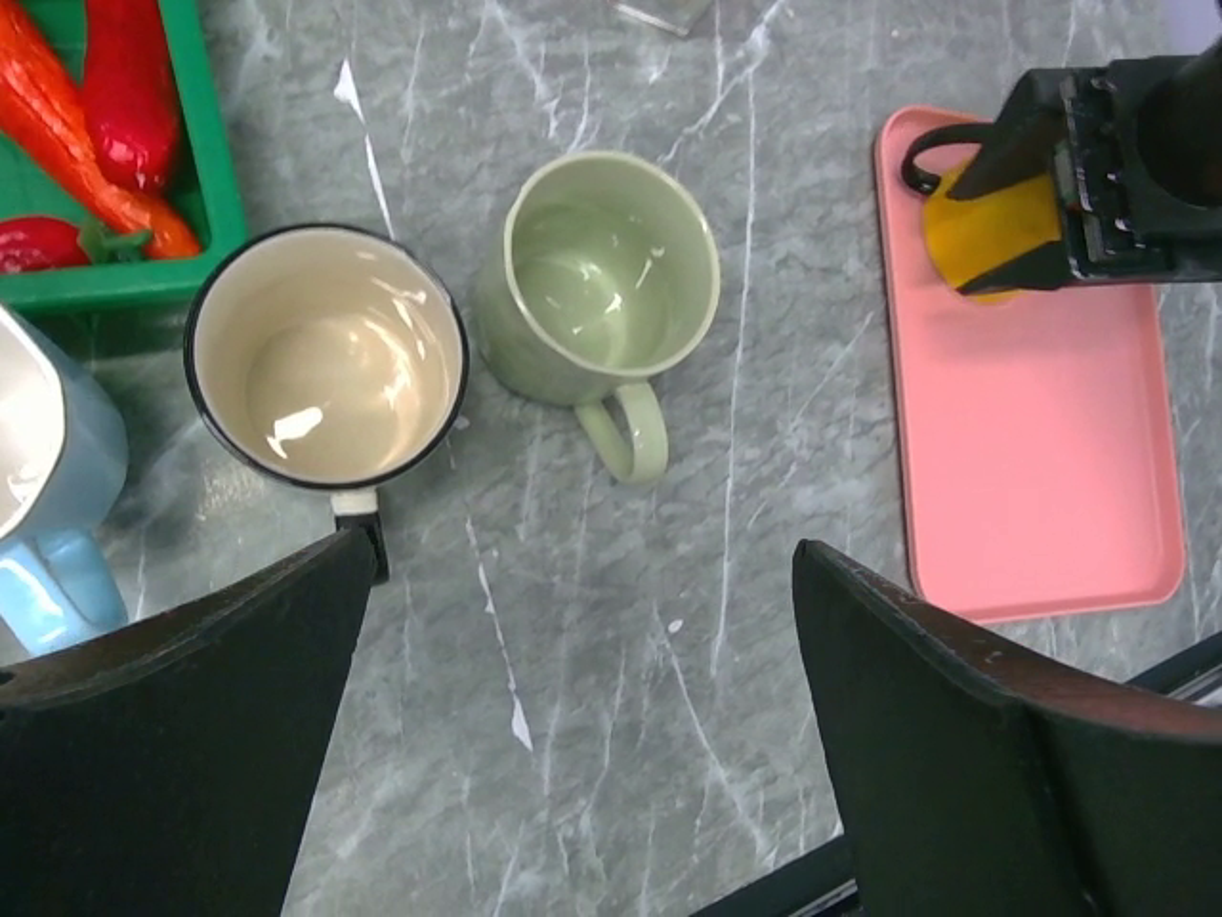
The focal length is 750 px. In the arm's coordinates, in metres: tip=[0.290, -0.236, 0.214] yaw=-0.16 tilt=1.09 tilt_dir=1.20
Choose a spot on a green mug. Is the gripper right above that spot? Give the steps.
Green mug: pixel (608, 268)
Going straight down, the gripper lands at: (430, 570)
Error right in the image ≈ 0.075 m
Error up in the image ≈ 0.148 m
Image right, in the arm's axes = (cos(yaw), sin(yaw)) = (cos(-0.16), sin(-0.16)) = (0.987, -0.159)
Image up, in the arm's axes = (-sin(yaw), cos(yaw)) = (0.159, 0.987)
Move = error right * image right + error up * image up = 0.075 * (0.987, -0.159) + 0.148 * (0.159, 0.987) = (0.098, 0.134) m
Goal = tip + move = (0.290, -0.236) + (0.098, 0.134) = (0.388, -0.102) m
Distance to move = sqrt(0.098^2 + 0.134^2) = 0.166 m
Lined up (within 0.02 m)? 0.166 >= 0.02, so no
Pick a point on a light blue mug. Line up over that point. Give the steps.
Light blue mug: pixel (48, 488)
Going straight down, the gripper lands at: (430, 570)
Error right in the image ≈ -0.116 m
Error up in the image ≈ 0.017 m
Image right, in the arm's axes = (cos(yaw), sin(yaw)) = (cos(-0.16), sin(-0.16)) = (0.987, -0.159)
Image up, in the arm's axes = (-sin(yaw), cos(yaw)) = (0.159, 0.987)
Move = error right * image right + error up * image up = -0.116 * (0.987, -0.159) + 0.017 * (0.159, 0.987) = (-0.112, 0.035) m
Goal = tip + move = (0.290, -0.236) + (-0.112, 0.035) = (0.178, -0.201) m
Distance to move = sqrt((-0.112)^2 + 0.035^2) = 0.117 m
Lined up to begin with (within 0.02 m)? 0.117 >= 0.02, so no
